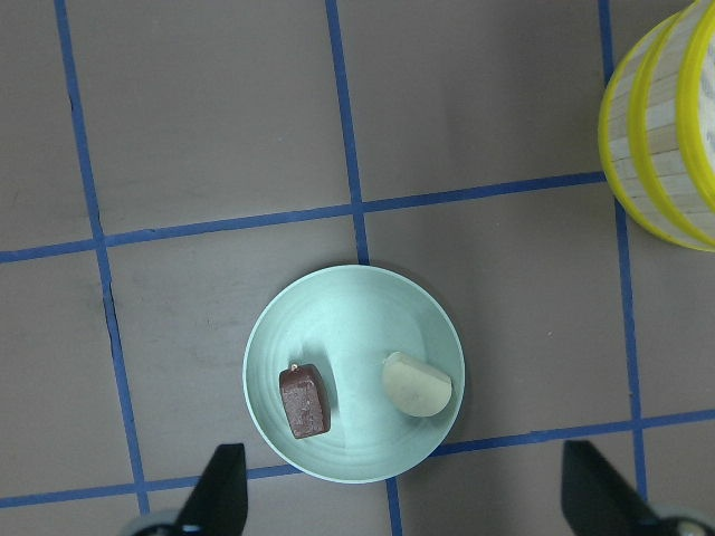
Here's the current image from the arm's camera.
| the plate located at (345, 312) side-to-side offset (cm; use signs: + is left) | 3 |
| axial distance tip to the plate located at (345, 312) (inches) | 13 |
